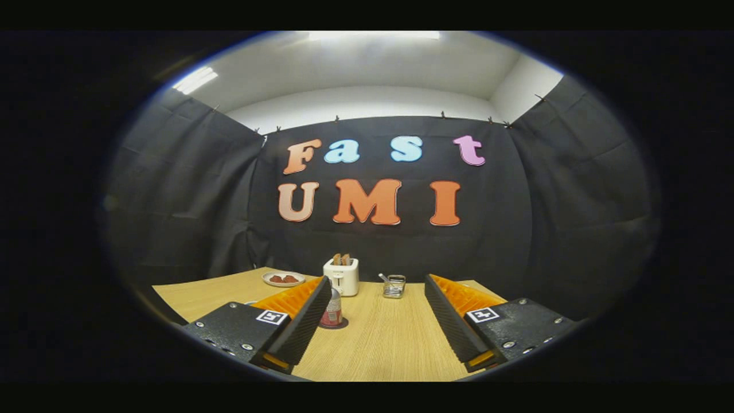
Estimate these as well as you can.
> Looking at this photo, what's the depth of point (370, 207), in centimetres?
Looks like 102.2 centimetres.
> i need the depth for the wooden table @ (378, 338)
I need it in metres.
Estimated at 0.403 metres.
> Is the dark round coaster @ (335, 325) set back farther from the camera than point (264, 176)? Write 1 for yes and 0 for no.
0
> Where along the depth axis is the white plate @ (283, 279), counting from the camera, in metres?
0.847 metres or so.
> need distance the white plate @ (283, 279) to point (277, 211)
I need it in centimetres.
53.7 centimetres
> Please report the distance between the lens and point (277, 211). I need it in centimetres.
It's roughly 114.5 centimetres from the lens.
